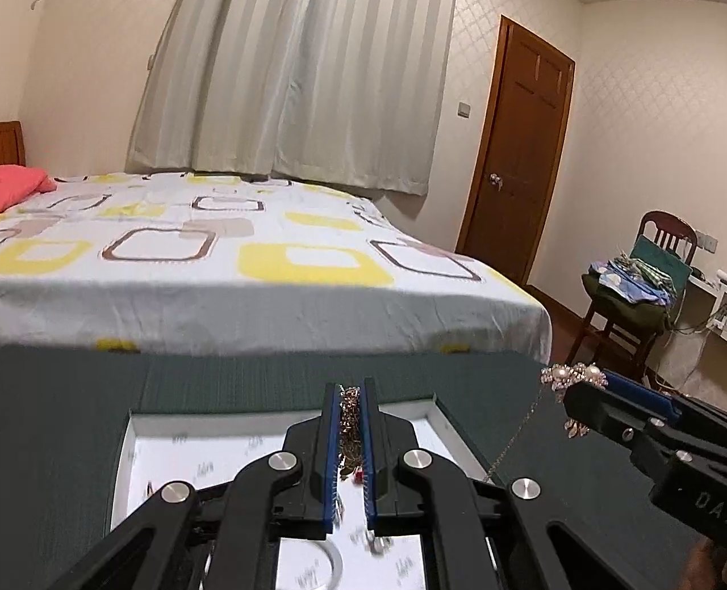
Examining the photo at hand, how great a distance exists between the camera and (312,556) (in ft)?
0.685

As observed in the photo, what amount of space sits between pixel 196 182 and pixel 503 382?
142.3 cm

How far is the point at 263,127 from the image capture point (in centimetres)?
154.8

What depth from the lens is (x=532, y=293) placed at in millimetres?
2616

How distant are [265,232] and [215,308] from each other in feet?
1.064

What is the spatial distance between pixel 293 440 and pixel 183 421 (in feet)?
0.830

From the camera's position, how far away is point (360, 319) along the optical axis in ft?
1.779

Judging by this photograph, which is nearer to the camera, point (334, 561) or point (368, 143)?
point (334, 561)

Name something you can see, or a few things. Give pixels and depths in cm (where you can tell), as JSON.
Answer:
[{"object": "white-lined jewelry tray", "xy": [136, 447], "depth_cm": 25.6}, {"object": "bed", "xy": [210, 265], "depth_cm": 52.8}, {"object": "chair", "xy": [629, 307], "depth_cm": 123.9}, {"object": "white bangle", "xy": [324, 588]}, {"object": "wooden door", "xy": [516, 152], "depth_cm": 209.7}, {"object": "dark green table", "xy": [33, 464]}]

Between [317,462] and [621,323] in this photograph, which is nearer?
[317,462]

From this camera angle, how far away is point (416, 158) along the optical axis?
189.9 centimetres

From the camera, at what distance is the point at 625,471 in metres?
0.329

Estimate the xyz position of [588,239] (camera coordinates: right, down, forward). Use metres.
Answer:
(1.646, -0.419, 2.141)

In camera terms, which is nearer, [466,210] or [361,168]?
[361,168]

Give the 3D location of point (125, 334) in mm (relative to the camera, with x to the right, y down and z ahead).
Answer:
(-349, 55, 422)

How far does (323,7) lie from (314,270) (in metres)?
1.676

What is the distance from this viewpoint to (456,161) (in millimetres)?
2036

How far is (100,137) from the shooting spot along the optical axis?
1326 millimetres
